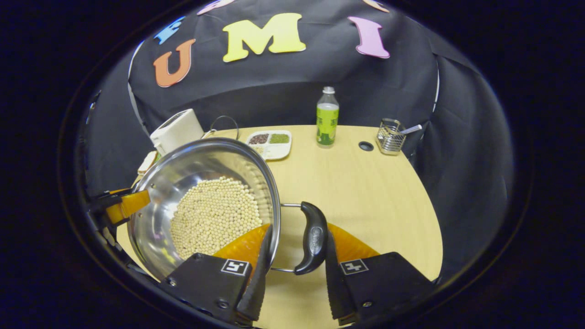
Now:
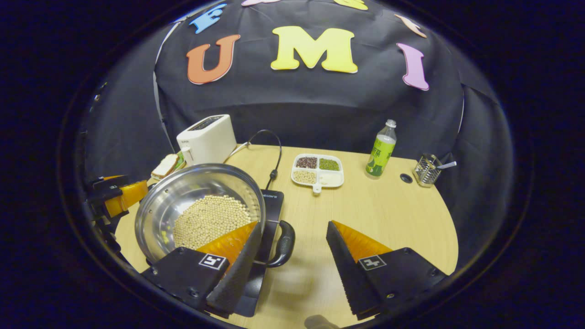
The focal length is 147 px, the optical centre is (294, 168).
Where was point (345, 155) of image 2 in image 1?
[299, 128]
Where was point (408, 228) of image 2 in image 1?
[362, 198]
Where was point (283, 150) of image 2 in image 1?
[240, 131]
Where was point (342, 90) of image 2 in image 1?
[291, 68]
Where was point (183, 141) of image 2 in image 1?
[155, 138]
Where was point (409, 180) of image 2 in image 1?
[370, 148]
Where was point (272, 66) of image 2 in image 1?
[224, 59]
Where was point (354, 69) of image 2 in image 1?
[302, 47]
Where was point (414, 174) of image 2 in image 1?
[377, 142]
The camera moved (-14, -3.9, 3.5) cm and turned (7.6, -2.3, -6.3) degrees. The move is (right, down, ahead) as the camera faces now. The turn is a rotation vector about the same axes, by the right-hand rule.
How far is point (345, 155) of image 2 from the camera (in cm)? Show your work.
Match in image 1: (299, 128)
Lens distortion: too large to triangulate
Depth by eye: about 55.6 cm
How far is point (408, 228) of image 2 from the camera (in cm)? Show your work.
Match in image 1: (362, 198)
Lens distortion: too large to triangulate
Depth by eye: about 27.2 cm
